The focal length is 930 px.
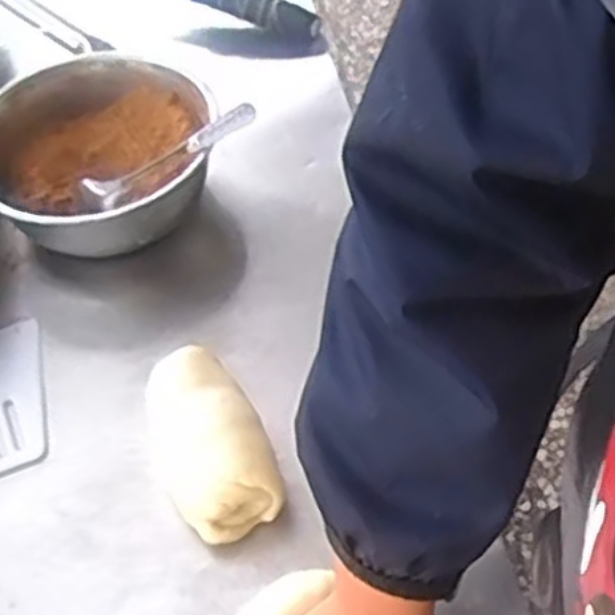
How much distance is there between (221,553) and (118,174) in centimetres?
31.0

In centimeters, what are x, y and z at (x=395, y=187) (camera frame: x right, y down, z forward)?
(3.1, -4.2, 33.5)

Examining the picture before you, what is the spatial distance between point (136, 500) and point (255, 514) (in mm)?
84

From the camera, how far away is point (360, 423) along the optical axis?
0.37m

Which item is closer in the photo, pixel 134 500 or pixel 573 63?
pixel 573 63

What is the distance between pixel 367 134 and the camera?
0.33 m

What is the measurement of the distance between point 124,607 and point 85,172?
1.134ft

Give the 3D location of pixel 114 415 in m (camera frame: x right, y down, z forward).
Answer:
(-0.127, 0.071, 0.621)

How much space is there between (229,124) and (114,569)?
31.0cm

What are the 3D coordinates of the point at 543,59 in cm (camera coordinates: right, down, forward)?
(7.0, -7.3, 27.8)

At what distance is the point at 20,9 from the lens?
0.82m

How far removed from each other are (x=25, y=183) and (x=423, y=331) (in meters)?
0.47

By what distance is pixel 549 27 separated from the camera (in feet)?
0.89

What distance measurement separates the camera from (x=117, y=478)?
1.933ft

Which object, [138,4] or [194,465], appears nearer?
[194,465]

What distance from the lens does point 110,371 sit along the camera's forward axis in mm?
649

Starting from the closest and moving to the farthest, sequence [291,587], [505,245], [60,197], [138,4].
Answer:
[505,245]
[291,587]
[60,197]
[138,4]

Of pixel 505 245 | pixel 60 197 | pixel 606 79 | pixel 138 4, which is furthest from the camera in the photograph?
pixel 138 4

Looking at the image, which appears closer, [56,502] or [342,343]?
[342,343]

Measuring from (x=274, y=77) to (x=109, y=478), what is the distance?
1.369 feet

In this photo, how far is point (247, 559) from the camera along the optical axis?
1.786ft

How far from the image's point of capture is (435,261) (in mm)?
335

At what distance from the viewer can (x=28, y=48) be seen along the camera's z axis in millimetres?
885
